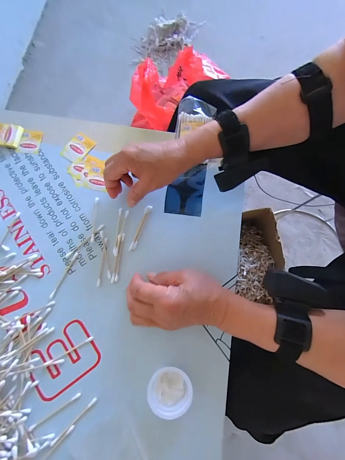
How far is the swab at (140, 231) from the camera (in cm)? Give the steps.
Edge pixels: (150, 205), (131, 251)
Real size ≈ 7.7 cm
Apparent size = √((150 − 131)² + (251 − 205)²) = 50 px
Focal length ≈ 220 px
Depth = focal length × real size ÷ apparent size = 220 × 7.7 ÷ 50 = 33.9 cm
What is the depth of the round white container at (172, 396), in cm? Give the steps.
Edge pixels: (169, 366), (169, 420)
Real size ≈ 6.9 cm
Apparent size = 420 − 366 = 54 px
Depth = focal length × real size ÷ apparent size = 220 × 6.9 ÷ 54 = 28.1 cm
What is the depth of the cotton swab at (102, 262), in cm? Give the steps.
Edge pixels: (106, 237), (99, 287)
Real size ≈ 7.6 cm
Apparent size = √((106 − 99)² + (287 − 237)²) = 50 px
Depth = focal length × real size ÷ apparent size = 220 × 7.6 ÷ 50 = 33.4 cm
